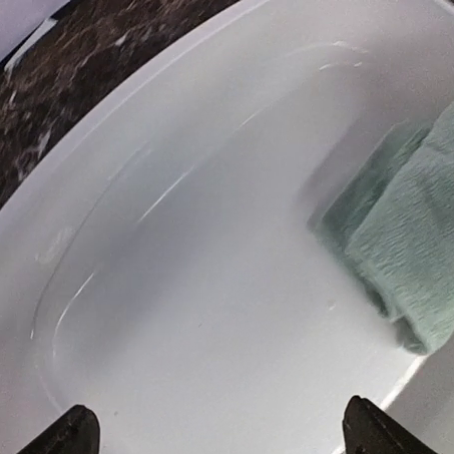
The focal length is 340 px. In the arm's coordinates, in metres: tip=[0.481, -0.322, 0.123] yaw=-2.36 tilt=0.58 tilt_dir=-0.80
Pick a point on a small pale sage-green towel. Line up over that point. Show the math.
Small pale sage-green towel: pixel (417, 240)
Where the gripper would land: (219, 363)
Offset right in the image ≈ 0.097 m
Offset up in the image ≈ 0.062 m
Image right, in the arm's axes = (cos(yaw), sin(yaw)) = (cos(-2.36), sin(-2.36)) = (-0.710, -0.704)
Image up, in the arm's axes = (-sin(yaw), cos(yaw)) = (0.704, -0.710)
Move = offset right * image right + offset up * image up = 0.097 * (-0.710, -0.704) + 0.062 * (0.704, -0.710) = (-0.025, -0.112) m
Goal = tip + move = (0.481, -0.322) + (-0.025, -0.112) = (0.456, -0.434) m
Distance to move = sqrt((-0.025)^2 + (-0.112)^2) = 0.115 m
Lined up to begin with (within 0.02 m)? 0.115 >= 0.02, so no
